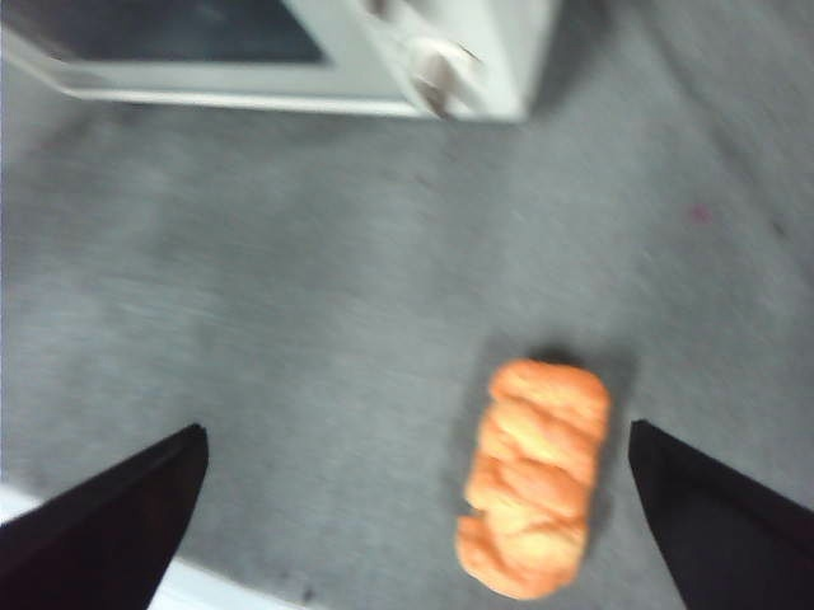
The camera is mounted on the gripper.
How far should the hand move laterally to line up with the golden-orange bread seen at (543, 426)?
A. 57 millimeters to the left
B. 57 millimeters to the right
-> B
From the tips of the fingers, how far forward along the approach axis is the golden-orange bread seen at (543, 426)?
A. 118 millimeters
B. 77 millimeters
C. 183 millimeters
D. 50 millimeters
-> A
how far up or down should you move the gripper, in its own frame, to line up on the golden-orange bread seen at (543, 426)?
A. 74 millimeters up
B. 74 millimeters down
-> B
